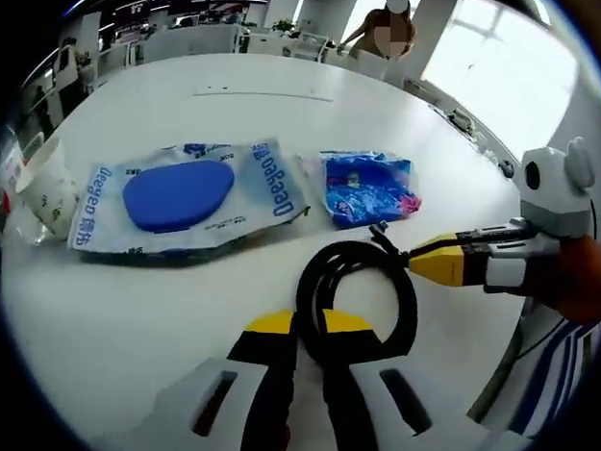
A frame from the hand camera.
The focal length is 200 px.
the spot at 463,192 observed depth (centimeters) = 30.8
the spot at 414,267 observed depth (centimeters) = 13.5
depth order the spot at 269,306 vs the spot at 289,177 - farther = spot at 289,177
